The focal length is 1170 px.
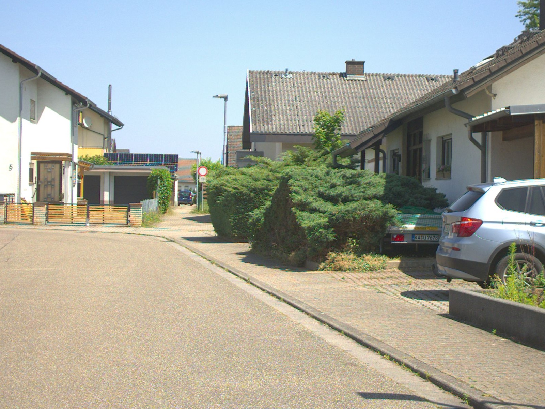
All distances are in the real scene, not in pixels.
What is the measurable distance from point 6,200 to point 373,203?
26.6 m

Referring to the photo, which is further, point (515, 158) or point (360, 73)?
point (360, 73)

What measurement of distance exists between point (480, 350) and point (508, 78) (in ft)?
35.9

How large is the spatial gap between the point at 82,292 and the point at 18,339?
5.33 m

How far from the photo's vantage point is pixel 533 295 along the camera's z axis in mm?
13198

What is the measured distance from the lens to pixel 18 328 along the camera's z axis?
12.7 meters

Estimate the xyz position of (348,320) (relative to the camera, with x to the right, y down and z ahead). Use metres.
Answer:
(0.92, 1.39, 14.05)

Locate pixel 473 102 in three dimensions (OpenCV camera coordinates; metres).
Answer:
(4.29, -2.15, 24.80)

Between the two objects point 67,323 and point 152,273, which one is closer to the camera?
point 67,323

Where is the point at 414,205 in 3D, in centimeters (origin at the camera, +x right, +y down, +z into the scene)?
(297, 1, 2445)

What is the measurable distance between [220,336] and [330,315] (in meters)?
2.74

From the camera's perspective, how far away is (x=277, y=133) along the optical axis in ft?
165

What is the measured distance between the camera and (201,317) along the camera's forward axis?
46.2ft

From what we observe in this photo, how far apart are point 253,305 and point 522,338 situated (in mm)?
4647

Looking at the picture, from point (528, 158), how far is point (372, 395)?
547 inches

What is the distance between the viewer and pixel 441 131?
28677 millimetres

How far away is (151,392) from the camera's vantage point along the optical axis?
8775 millimetres

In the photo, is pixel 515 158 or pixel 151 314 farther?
pixel 515 158

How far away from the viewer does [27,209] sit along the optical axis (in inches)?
1798

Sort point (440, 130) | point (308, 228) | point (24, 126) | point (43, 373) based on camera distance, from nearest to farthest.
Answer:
point (43, 373) < point (308, 228) < point (440, 130) < point (24, 126)

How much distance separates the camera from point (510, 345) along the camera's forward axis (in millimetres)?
11754

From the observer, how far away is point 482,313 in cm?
1338

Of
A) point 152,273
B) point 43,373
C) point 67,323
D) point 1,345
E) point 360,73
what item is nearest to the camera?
point 43,373
